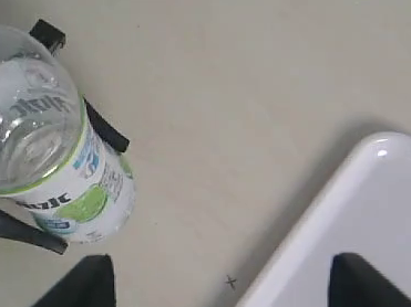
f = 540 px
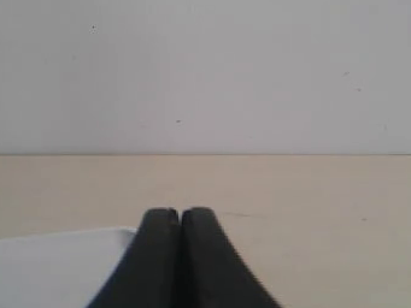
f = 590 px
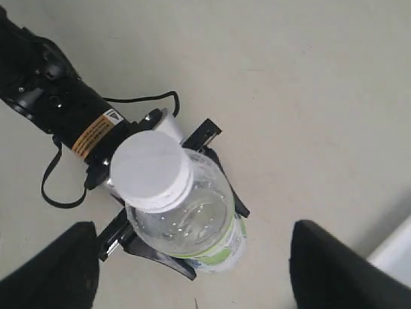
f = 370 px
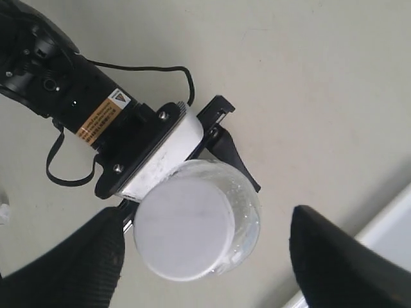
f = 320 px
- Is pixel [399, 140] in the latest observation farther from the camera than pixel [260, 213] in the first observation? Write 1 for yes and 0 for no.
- 0
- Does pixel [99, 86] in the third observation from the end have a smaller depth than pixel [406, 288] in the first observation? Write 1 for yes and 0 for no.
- 0
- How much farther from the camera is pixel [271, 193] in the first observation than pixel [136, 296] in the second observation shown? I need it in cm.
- 32.1 centimetres
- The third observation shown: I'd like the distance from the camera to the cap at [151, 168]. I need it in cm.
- About 18.1 centimetres
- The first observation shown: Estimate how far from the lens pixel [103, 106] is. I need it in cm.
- About 44.2 centimetres
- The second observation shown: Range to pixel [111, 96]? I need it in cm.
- About 71.5 centimetres
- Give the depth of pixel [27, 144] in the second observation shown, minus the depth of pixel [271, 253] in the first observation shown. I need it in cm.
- 36.5 centimetres
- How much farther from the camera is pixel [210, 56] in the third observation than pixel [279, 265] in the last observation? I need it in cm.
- 15.6 centimetres
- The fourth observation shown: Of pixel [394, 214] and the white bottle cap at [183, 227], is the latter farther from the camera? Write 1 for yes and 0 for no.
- 0
